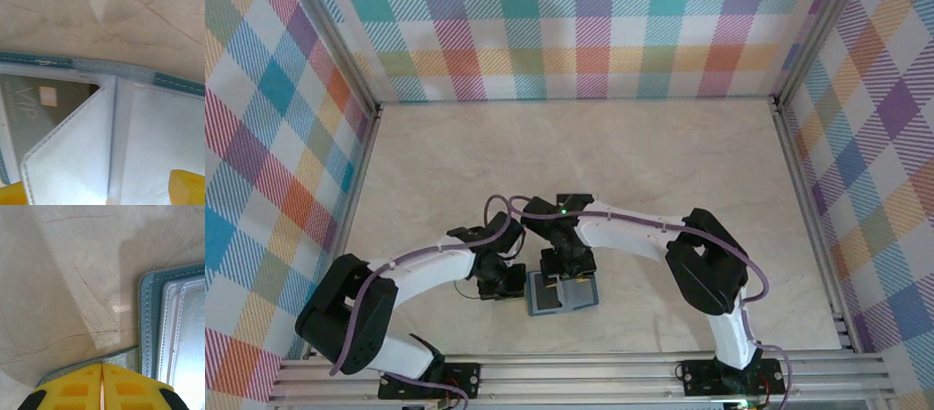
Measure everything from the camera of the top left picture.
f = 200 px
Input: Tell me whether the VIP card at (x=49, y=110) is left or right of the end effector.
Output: left
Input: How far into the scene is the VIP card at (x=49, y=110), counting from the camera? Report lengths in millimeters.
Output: 111
